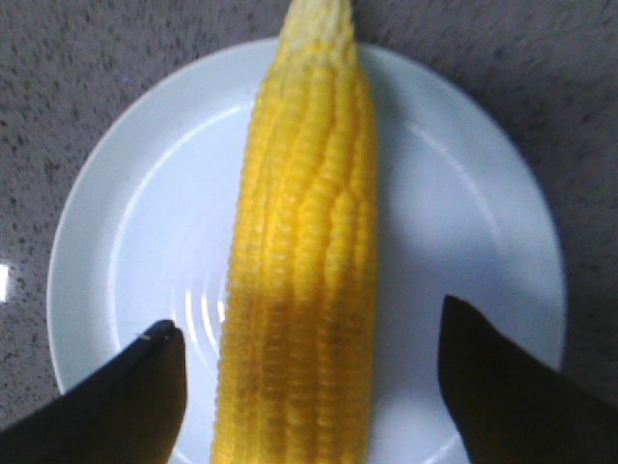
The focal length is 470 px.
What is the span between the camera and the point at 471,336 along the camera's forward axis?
0.098 metres

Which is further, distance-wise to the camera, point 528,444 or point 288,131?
point 288,131

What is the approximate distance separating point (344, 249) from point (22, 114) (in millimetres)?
163

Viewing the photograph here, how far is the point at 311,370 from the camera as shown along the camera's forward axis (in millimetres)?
126

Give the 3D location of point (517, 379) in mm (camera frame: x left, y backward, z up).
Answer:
(-36, -82, -27)

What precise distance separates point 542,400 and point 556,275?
88mm

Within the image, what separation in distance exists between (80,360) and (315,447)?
4.18 inches

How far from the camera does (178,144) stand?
188 millimetres

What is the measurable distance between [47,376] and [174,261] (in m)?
0.076

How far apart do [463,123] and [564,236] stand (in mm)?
56

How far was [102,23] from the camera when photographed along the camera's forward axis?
0.202 m

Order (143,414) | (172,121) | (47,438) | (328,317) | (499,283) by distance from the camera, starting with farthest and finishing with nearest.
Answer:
(172,121), (499,283), (328,317), (143,414), (47,438)

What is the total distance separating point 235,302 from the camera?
137mm

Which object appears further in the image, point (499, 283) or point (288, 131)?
point (499, 283)

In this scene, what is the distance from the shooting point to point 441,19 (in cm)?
17.6

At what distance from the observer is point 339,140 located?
0.443 ft

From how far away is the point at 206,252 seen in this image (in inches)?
7.39

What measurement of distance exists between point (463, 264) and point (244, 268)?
0.078 meters

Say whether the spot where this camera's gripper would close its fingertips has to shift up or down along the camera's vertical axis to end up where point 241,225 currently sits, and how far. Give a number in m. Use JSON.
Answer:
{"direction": "up", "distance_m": 0.030}

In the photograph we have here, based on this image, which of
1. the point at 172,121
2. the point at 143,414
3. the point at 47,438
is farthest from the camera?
the point at 172,121

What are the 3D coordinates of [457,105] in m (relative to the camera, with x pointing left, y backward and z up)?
(-0.049, -0.154, 0.037)

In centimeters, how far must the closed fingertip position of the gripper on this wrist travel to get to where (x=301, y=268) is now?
2.3

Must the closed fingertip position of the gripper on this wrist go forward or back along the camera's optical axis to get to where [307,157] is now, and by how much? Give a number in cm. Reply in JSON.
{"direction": "forward", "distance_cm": 1.8}

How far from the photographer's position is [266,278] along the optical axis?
0.427 ft

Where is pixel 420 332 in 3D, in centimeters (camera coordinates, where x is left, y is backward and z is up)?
(-4.1, -17.1, -4.0)

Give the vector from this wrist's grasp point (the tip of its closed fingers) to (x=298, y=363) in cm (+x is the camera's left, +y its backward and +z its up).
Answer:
(0.5, -1.0, -0.6)
